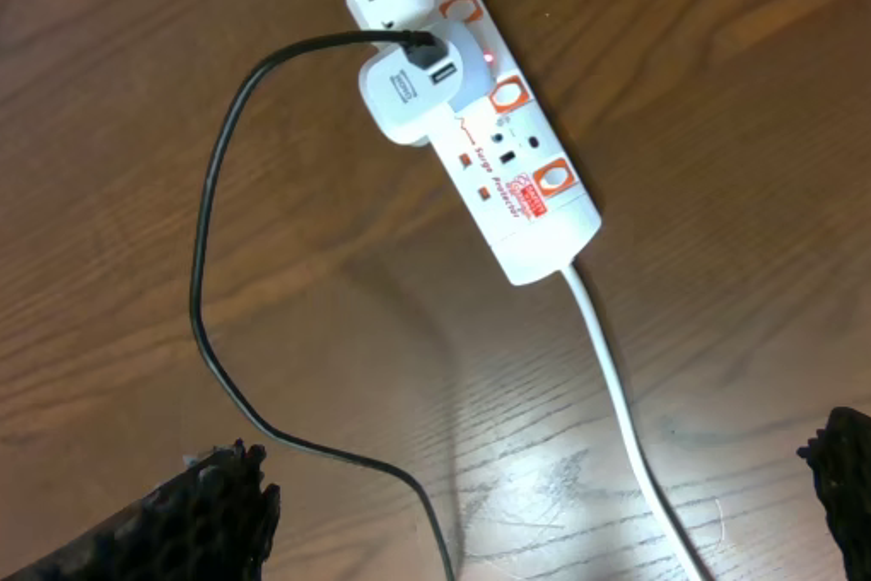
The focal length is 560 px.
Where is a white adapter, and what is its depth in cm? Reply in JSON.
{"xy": [461, 108], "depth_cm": 31.6}
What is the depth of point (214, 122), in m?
0.362
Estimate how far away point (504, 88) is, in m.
0.316
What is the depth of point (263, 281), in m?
0.373
